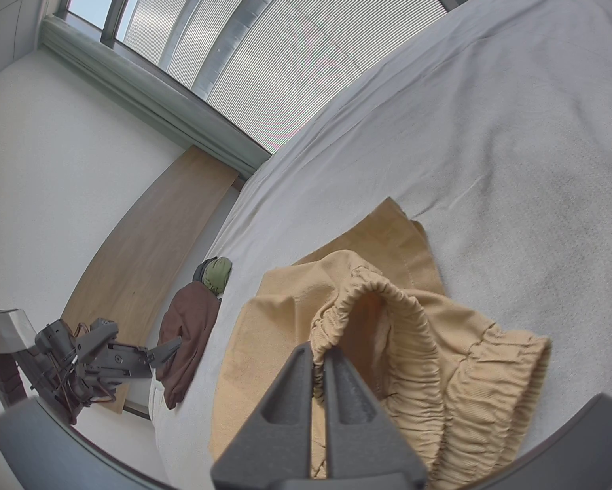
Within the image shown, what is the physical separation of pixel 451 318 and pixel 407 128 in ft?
0.809

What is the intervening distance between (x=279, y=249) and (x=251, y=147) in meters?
1.122

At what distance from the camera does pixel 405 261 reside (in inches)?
5.34

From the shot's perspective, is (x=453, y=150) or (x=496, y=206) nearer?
(x=496, y=206)

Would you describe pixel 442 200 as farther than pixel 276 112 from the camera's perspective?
No

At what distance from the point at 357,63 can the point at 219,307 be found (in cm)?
122.1

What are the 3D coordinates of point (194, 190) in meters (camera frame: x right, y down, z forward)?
(-0.675, -0.324, 1.132)

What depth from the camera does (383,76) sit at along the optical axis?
46.1 cm

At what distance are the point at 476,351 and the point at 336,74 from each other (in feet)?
4.085

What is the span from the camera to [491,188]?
109mm

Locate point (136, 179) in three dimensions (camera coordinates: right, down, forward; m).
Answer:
(-0.989, -0.364, 0.960)

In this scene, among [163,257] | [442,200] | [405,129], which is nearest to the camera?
[442,200]

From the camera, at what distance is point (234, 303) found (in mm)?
387

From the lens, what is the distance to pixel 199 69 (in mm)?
926

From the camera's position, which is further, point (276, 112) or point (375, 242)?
point (276, 112)

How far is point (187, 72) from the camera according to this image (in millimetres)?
939

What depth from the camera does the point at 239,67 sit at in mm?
906

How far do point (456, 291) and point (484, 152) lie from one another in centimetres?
11.8

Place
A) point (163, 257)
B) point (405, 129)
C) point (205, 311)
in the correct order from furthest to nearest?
point (163, 257), point (205, 311), point (405, 129)

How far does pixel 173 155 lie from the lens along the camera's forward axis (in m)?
1.169

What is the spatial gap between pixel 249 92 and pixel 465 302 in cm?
138.3

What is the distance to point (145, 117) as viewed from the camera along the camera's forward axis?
104.6 centimetres

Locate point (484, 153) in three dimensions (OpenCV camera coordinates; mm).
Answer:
(145, -74, 123)
